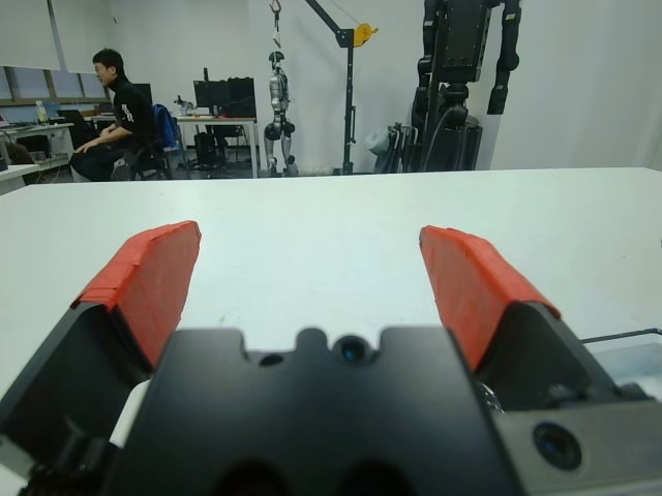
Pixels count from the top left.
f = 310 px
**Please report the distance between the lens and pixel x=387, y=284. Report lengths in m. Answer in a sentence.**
From the lens, pixel x=387, y=284 is about 0.28 m away.

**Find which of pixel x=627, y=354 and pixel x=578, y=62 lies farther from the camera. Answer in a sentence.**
Between pixel x=627, y=354 and pixel x=578, y=62, the greater distance from the camera belongs to pixel x=578, y=62.

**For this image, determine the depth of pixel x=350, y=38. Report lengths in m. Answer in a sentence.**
From the viewpoint of this photo, pixel x=350, y=38 is 1.90 m away.

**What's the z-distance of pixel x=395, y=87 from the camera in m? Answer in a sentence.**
The distance from the camera to pixel x=395, y=87 comes out to 2.38 m.

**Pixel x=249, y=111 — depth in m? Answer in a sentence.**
The range from the camera to pixel x=249, y=111 is 2.81 m.

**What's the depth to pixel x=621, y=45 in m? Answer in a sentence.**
From the lens, pixel x=621, y=45 is about 2.01 m away.

